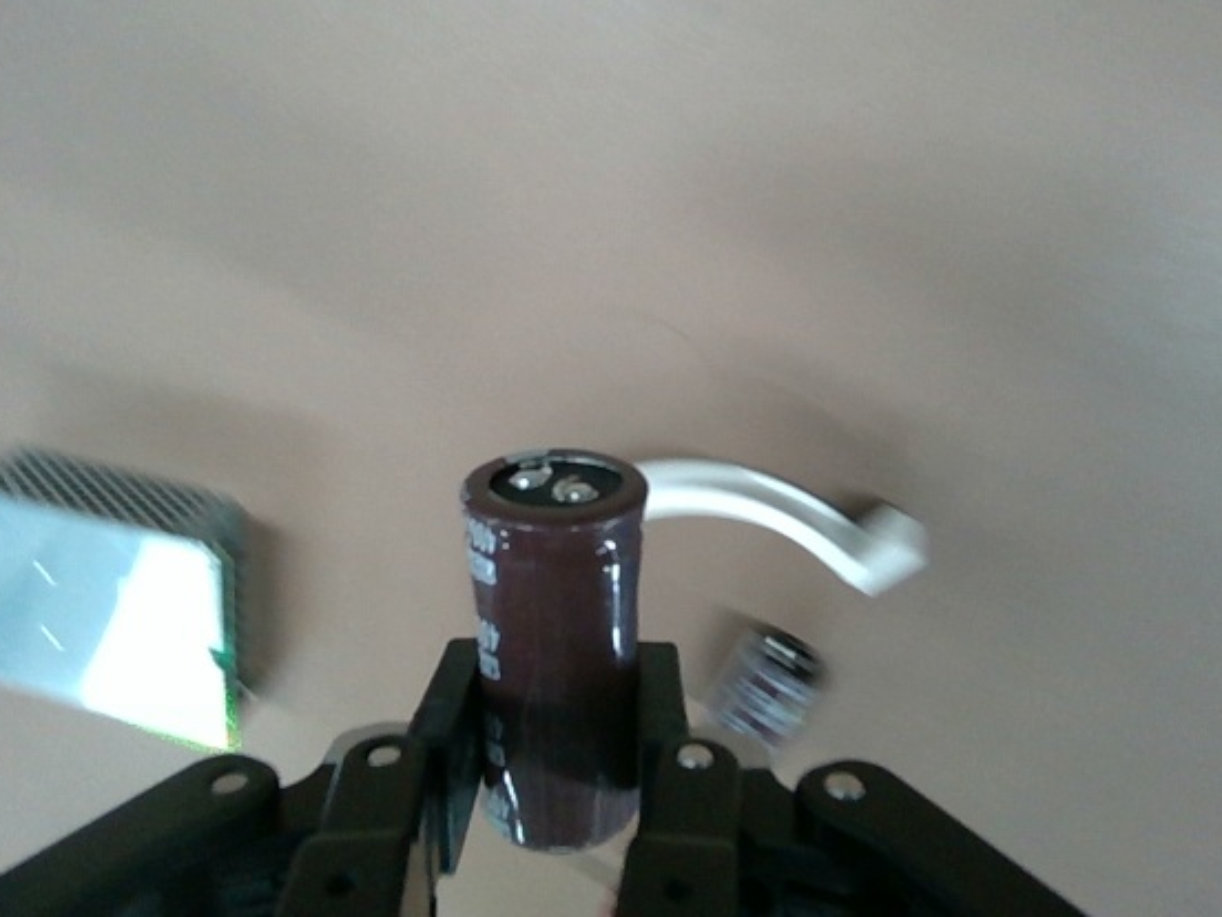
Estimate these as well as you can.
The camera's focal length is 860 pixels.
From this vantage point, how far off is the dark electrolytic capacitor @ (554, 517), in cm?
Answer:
12.7 cm
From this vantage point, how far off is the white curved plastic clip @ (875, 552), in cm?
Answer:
30.6 cm
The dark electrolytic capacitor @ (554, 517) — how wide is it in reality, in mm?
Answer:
24 mm
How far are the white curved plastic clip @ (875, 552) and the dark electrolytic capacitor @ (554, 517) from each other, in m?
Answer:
0.209 m
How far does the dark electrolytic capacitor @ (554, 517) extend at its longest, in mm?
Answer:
65 mm
